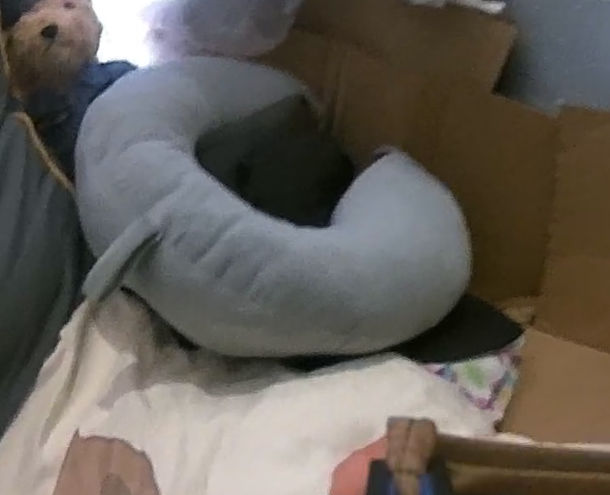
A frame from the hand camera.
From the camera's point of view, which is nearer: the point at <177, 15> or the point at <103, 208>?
point at <103, 208>

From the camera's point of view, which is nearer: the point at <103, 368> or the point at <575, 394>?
point at <103, 368>

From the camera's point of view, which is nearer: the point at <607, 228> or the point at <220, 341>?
point at <220, 341>

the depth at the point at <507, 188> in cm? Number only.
47

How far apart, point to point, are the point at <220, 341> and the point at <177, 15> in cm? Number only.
24

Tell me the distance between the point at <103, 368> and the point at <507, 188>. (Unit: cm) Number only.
33

